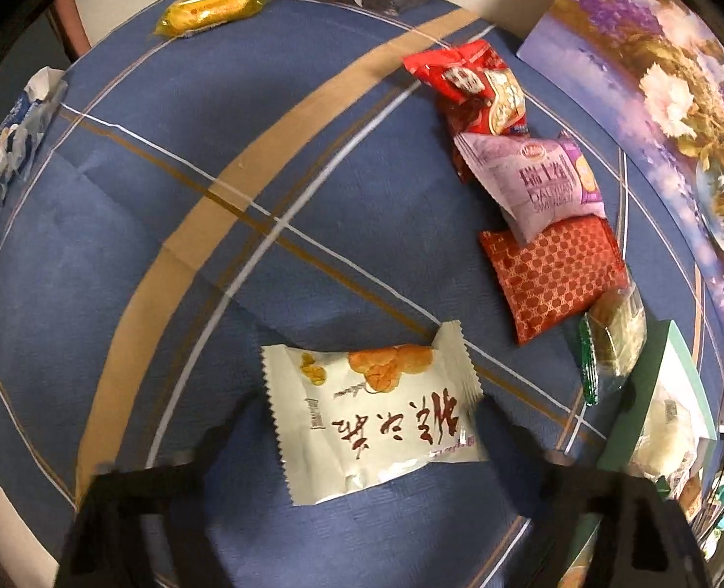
In the real scene, pixel column 367, row 310 and pixel column 380, row 544 are separated by 11.4 centimeters, point to point.
Taking depth into account, pixel column 451, row 496 and pixel column 400, row 531 are 3.1 centimeters apart.
Along the camera's viewing axis, pixel column 451, row 496 is 11.6 centimeters out.
Along the camera's viewing axis, pixel column 225, row 551 is 9.4 centimeters out.
Relative to the camera, pixel column 172, row 416 sits at a depth of 10.6 centimeters.
From the lens, pixel column 318, row 154 is about 14.3 centimeters away.
The distance from the camera to pixel column 380, row 544 comes out to 10.6 centimeters.
